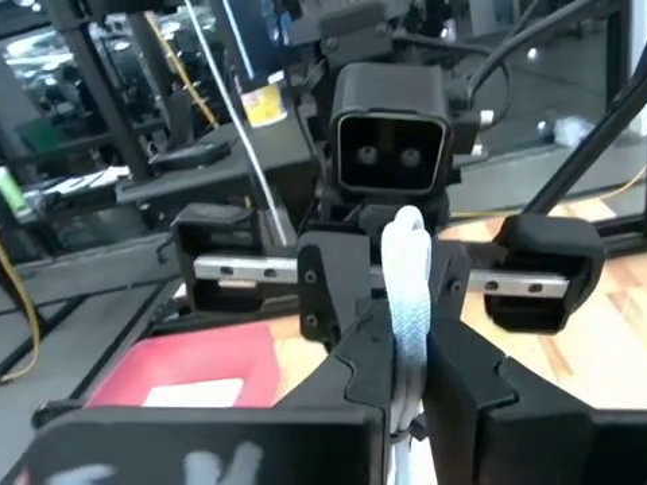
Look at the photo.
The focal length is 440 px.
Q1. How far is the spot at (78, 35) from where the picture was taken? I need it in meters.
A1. approx. 0.90 m

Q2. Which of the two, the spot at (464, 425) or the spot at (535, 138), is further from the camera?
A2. the spot at (535, 138)

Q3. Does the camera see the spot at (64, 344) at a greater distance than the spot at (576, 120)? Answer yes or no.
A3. no

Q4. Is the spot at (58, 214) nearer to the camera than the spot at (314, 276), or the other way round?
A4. the spot at (314, 276)

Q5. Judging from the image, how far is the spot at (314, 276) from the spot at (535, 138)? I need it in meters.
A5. approx. 3.47 m

